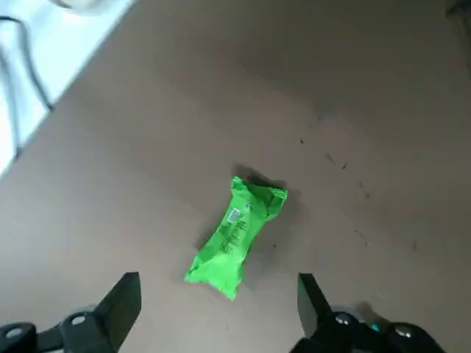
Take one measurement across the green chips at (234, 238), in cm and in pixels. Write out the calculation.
Actual span ~ 11.7 cm
Edges: (212, 286), (260, 186)
Apparent span = sqrt((260 - 212)**2 + (286 - 186)**2) = 111 px
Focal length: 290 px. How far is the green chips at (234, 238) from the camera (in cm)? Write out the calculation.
Depth = focal length * actual span / apparent span = 290 * 11.7 / 111 = 30.6 cm
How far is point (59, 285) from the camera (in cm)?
32.6
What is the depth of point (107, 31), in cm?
34.7
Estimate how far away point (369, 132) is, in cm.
33.2
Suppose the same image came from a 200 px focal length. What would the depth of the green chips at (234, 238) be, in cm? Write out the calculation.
Depth = focal length * actual span / apparent span = 200 * 11.7 / 111 = 21.1 cm
